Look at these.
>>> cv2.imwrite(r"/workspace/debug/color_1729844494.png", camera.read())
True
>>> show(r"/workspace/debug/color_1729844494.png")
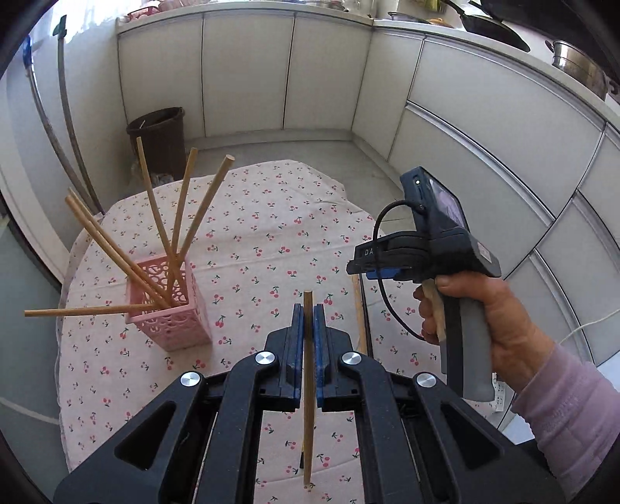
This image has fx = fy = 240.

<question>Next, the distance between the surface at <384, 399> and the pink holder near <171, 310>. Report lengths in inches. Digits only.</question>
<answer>7.7</answer>
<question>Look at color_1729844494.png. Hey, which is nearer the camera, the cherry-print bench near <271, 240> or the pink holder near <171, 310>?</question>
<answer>pink holder</answer>
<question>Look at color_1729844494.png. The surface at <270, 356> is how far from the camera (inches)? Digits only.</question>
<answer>3.1</answer>
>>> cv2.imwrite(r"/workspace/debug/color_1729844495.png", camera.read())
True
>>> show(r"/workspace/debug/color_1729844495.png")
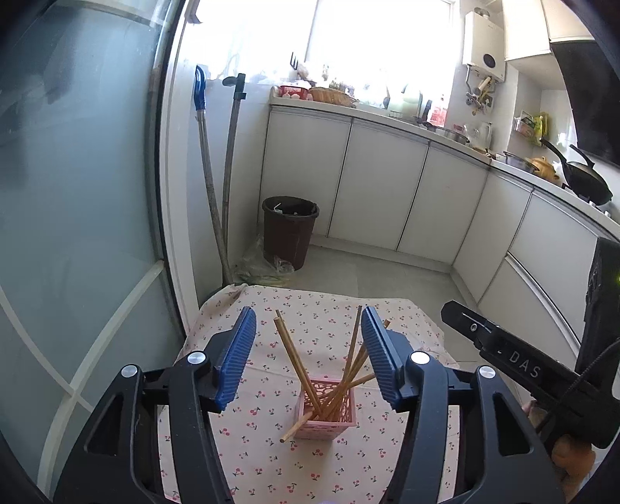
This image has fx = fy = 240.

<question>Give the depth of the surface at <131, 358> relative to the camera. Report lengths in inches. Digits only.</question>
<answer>10.1</answer>
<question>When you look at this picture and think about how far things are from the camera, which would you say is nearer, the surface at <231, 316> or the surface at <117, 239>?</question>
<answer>surface at <117, 239></answer>
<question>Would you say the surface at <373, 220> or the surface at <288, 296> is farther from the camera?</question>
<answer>surface at <373, 220></answer>
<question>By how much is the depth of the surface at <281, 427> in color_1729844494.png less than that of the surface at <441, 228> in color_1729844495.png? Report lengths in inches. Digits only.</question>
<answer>38.6</answer>
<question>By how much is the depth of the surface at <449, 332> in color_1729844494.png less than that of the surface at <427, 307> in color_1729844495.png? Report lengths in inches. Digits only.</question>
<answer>35.5</answer>
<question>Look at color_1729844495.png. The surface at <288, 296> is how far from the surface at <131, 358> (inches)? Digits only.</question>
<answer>15.8</answer>
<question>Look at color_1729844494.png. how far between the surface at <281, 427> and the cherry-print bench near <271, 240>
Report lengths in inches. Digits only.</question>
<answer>10.8</answer>
